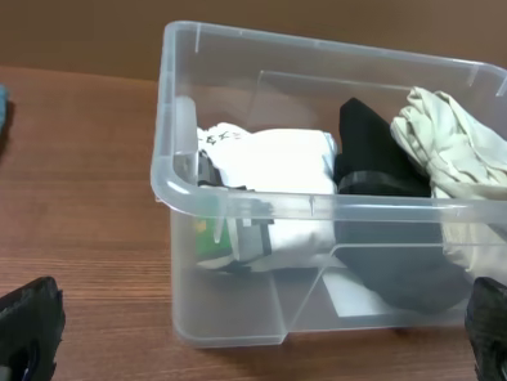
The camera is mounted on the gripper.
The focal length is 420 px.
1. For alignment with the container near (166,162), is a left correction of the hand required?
Yes
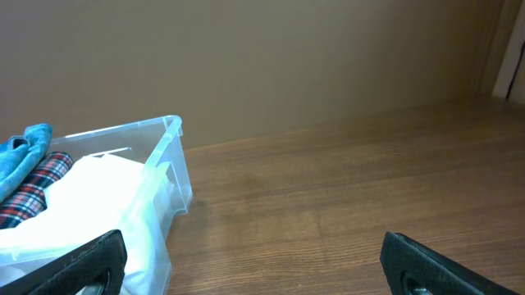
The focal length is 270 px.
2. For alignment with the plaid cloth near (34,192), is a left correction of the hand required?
Yes
